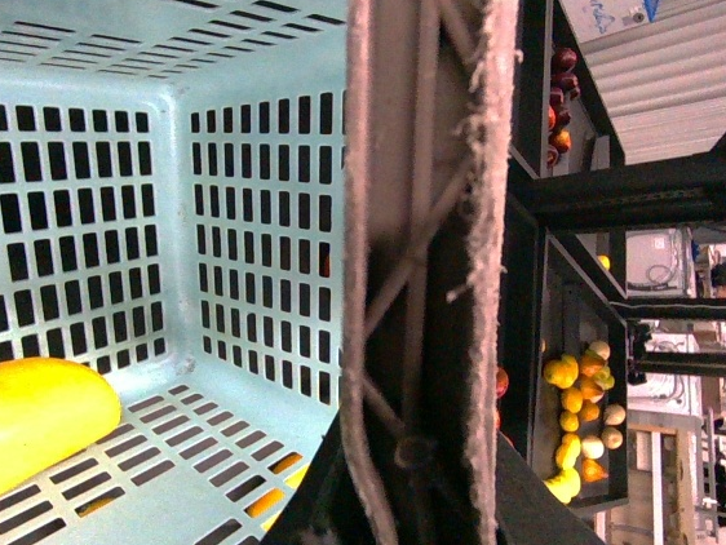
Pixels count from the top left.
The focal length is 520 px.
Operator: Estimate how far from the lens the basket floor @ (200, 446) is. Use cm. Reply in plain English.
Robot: Roughly 30.0 cm.
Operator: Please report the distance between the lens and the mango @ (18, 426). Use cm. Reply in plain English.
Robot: I'd estimate 24.8 cm.
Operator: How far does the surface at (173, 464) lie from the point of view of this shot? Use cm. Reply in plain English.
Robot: The camera is 28.5 cm from the surface at (173, 464).
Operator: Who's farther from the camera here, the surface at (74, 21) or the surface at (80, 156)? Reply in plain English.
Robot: The surface at (80, 156), I'd say.
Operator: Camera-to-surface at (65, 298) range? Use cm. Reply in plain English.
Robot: Its depth is about 30.5 cm.
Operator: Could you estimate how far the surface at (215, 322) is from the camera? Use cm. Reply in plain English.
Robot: About 35.5 cm.
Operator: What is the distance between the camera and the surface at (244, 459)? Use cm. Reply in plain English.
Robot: I'd estimate 29.1 cm.
